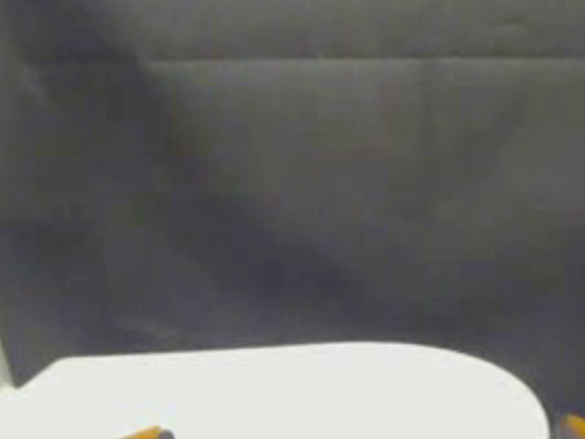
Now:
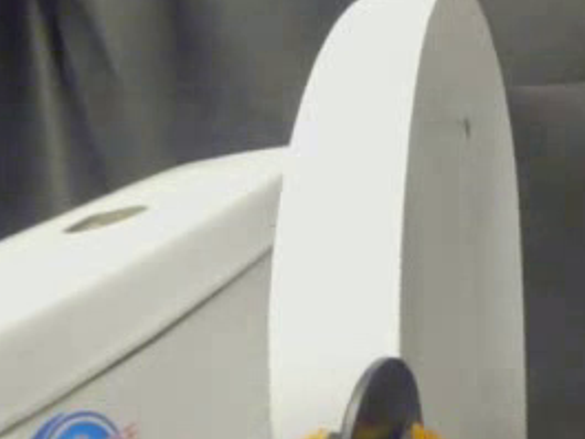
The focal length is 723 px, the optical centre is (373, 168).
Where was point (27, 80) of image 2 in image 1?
out of view
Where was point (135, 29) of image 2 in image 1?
out of view
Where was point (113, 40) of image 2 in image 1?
out of view
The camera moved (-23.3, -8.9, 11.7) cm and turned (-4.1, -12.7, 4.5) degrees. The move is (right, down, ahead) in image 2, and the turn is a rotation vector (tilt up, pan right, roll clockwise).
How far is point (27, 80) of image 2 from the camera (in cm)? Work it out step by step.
Match in image 1: out of view, so can't triangulate
Depth by eye ≈ 64.4 cm
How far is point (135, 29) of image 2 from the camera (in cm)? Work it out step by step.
Match in image 1: out of view, so can't triangulate
Depth by eye ≈ 70.0 cm
